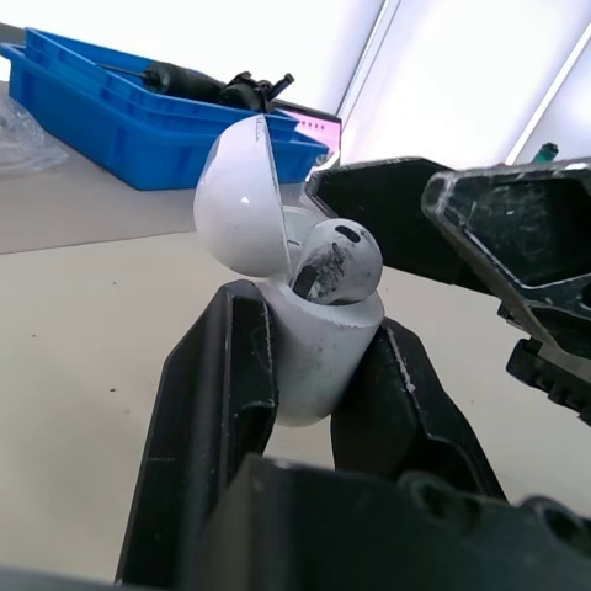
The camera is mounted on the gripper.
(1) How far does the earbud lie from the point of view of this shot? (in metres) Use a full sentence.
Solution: The earbud is at a depth of 0.074 m.
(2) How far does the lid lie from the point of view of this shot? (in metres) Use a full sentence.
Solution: The lid is at a depth of 0.070 m.
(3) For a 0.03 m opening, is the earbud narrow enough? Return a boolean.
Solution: true
